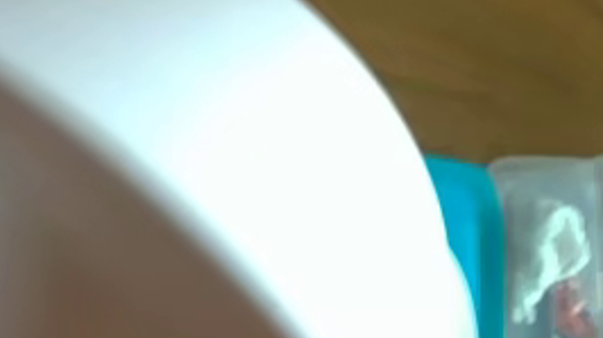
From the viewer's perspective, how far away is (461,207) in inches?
20.67

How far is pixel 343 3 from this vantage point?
43.1cm

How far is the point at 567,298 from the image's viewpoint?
552 mm

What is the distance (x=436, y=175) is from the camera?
1.576 feet

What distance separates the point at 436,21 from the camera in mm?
525

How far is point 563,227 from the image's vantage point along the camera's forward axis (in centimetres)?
56.0
